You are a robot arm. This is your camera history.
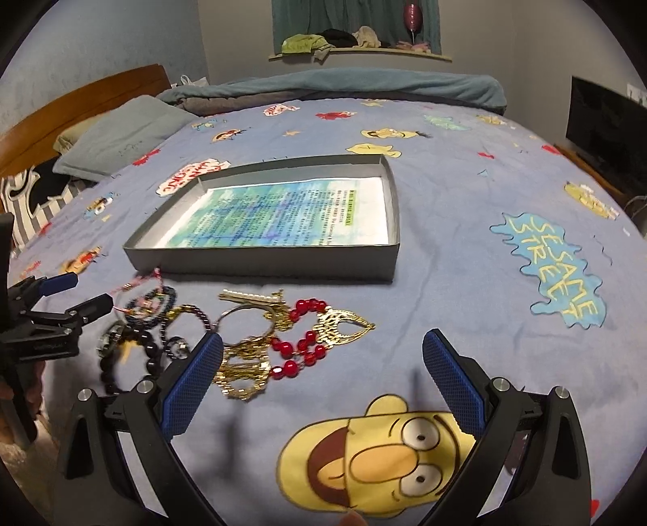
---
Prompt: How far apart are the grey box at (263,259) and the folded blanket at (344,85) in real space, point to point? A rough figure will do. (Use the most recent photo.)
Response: approx. 1097 millimetres

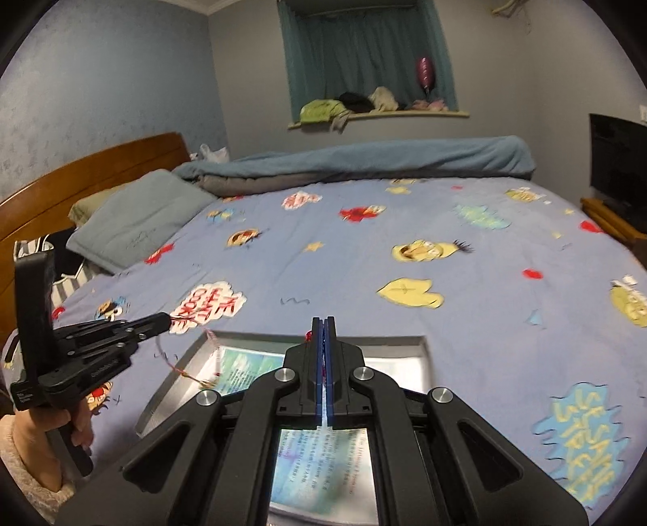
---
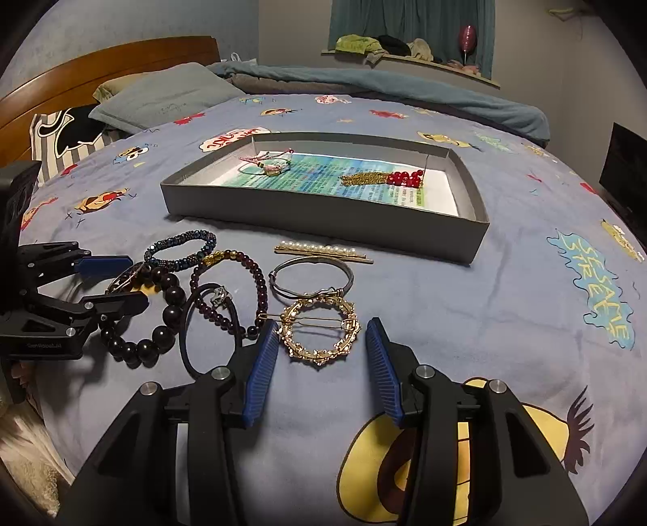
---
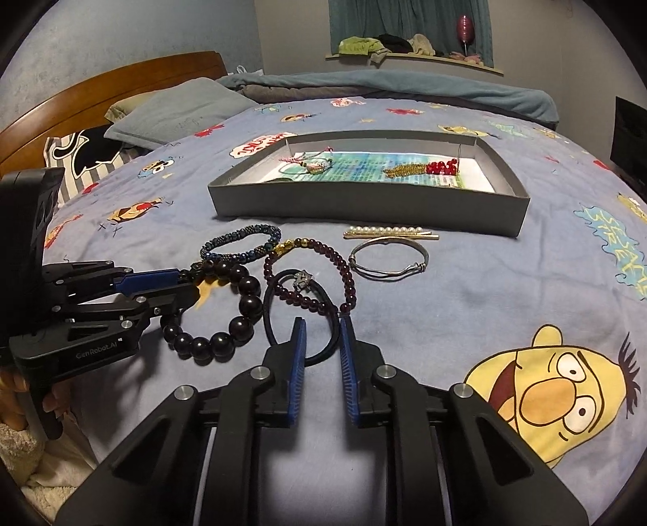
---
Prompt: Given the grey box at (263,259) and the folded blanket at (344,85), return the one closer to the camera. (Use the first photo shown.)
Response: the grey box

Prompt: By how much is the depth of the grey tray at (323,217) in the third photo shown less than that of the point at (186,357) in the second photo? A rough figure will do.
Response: 114 millimetres

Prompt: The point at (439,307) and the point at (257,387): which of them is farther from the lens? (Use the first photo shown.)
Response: the point at (439,307)

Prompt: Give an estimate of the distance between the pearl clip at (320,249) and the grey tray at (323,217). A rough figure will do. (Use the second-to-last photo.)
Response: approx. 23 millimetres

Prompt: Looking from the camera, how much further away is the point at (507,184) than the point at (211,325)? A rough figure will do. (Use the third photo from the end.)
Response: approx. 335 millimetres

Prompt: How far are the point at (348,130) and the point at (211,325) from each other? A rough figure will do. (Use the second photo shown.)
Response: approx. 2035 millimetres

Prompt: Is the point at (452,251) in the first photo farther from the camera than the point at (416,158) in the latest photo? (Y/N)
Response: N

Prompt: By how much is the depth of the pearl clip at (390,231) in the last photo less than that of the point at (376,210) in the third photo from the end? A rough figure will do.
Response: 510 millimetres

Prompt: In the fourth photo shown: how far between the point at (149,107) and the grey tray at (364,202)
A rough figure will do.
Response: approx. 1078 millimetres

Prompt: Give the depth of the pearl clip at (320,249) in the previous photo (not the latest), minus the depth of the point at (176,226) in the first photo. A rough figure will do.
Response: -136 millimetres

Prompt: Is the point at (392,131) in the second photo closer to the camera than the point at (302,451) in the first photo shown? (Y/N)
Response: N

